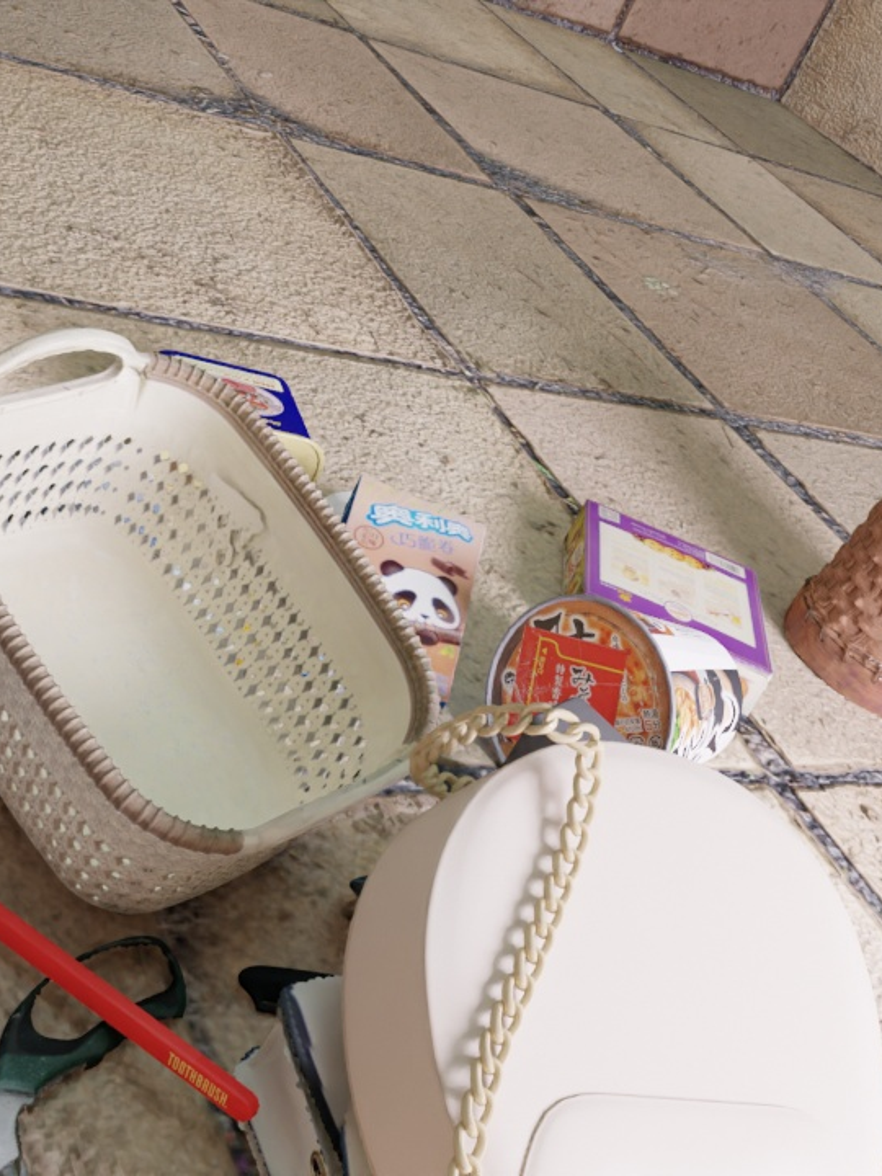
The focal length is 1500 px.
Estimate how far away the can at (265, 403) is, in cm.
99.8
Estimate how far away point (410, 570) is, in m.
0.880
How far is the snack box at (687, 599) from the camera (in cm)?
106.8
